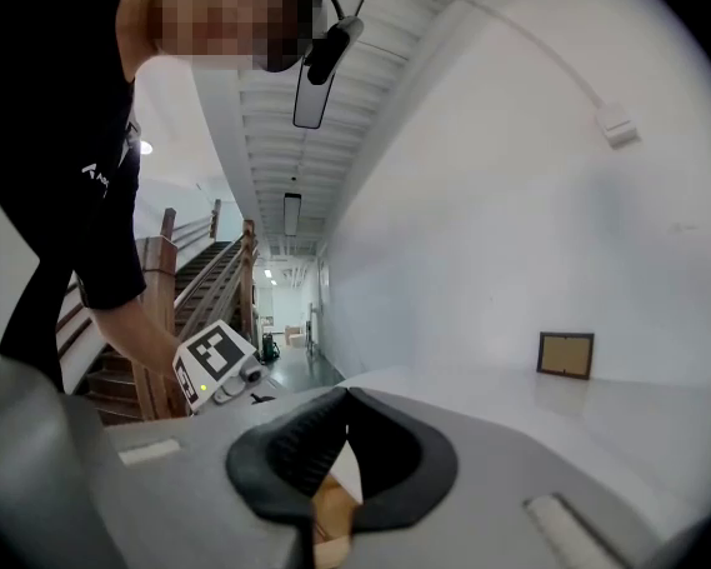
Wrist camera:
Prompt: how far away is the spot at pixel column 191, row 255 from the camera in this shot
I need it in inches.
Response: 132.1 inches, roughly.

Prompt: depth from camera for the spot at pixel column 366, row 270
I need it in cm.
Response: That's 174.1 centimetres.

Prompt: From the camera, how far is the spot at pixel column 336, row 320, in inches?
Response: 110.7 inches.

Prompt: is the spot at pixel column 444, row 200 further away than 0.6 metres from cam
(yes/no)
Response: Yes.

